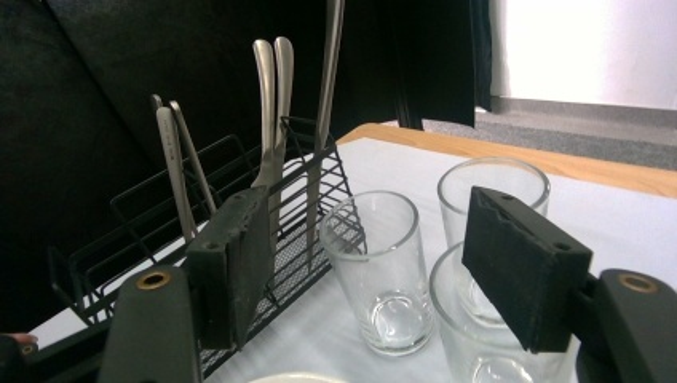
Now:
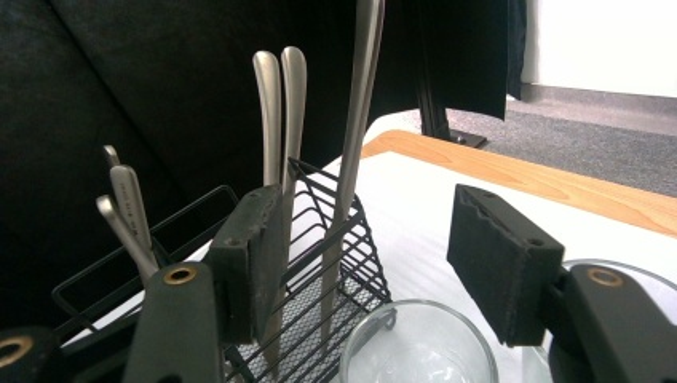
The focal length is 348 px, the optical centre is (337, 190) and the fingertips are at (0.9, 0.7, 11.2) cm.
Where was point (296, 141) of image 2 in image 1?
[286, 104]
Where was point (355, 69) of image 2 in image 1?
[325, 51]
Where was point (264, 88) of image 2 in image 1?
[261, 66]
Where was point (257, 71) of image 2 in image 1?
[256, 54]
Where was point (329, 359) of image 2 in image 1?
[314, 267]
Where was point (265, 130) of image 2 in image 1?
[263, 99]
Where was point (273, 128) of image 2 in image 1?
[269, 96]
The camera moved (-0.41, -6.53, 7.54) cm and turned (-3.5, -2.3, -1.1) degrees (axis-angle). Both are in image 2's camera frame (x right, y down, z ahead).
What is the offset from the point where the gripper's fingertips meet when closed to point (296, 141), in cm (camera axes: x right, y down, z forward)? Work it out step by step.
In image 1: (286, 104)
Lens distortion: small
Without the rotation = (286, 104) rotated by (3.5, 2.3, 1.1) degrees = (301, 81)
Shift in y = 81 - 141 = -60 px
Pixels from centre = 81 - 190 = -109 px
Depth = (focal length × move down - pixels from centre × move ahead) / shift = (348 × (-6.53) - (-109) × 7.54) / (-60) = (-2272.44 - (-821.86)) / (-60) = -1450.58 / (-60) = 24.2 cm
Right of the camera = (x - centre x) × depth / focal length = (296 - 337) × 24.2 / 348 = -2.9 cm
Down from the camera = (y - centre y) × depth / focal length = (141 - 190) × 24.2 / 348 = -3.4 cm
From the fingertips = (right, down, depth) - fingertips = (-2.9, -3.4, 24.2) - (0.9, 0.7, 11.2) = (-3.8, -4.1, 13.0) cm
Between the fingers? no
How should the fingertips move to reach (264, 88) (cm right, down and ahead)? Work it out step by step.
In image 1: (261, 66)
Lens distortion: small
Without the rotation = (261, 66) rotated by (3.5, 2.3, 1.1) degrees = (276, 41)
Shift in y = 41 - 88 = -47 px
Pixels from centre = 41 - 190 = -149 px
Depth = (focal length × move down - pixels from centre × move ahead) / shift = (348 × (-6.53) - (-149) × 7.54) / (-47) = (-2272.44 - (-1123.46)) / (-47) = -1148.98 / (-47) = 24.4 cm
Right of the camera = (x - centre x) × depth / focal length = (264 - 337) × 24.4 / 348 = -5.1 cm
Down from the camera = (y - centre y) × depth / focal length = (88 - 190) × 24.4 / 348 = -7.2 cm
From the fingertips = (right, down, depth) - fingertips = (-5.1, -7.2, 24.4) - (0.9, 0.7, 11.2) = (-6.0, -7.9, 13.2) cm
Between the fingers? no
